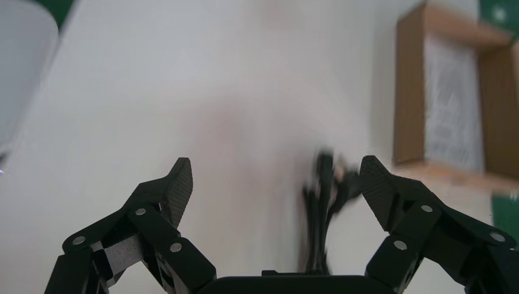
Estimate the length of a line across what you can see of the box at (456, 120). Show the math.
Actual span ≈ 25.0 cm
Edges: (455, 184), (460, 15)
Span in the image = √((460 - 455)² + (184 - 15)²) = 169 px
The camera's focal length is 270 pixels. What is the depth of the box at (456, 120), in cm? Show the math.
Distance = focal length · actual span / span in the image = 270 · 25.0 / 169 = 39.9 cm
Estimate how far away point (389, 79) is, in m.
0.369
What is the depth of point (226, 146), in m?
0.266
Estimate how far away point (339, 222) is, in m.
0.295
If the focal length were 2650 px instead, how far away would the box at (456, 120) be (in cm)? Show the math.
Distance = focal length · actual span / span in the image = 2650 · 25.0 / 169 = 392.0 cm
